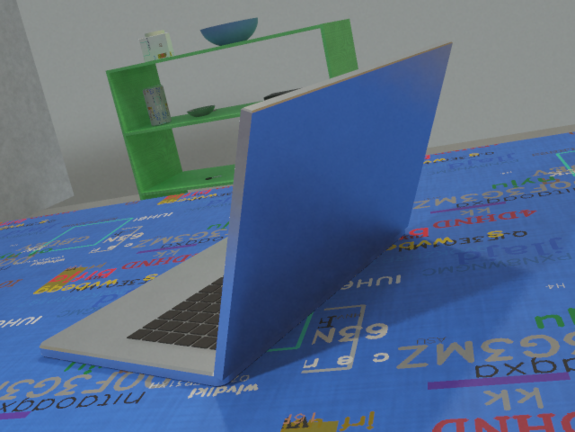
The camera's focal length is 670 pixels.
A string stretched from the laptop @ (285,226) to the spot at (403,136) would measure 19.4 centimeters.
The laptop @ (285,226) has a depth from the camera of 46.8 centimeters.
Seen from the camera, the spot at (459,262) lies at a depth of 61.3 centimeters.
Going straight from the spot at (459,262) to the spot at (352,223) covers 11.4 centimeters.
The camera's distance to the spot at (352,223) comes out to 57.8 centimeters.
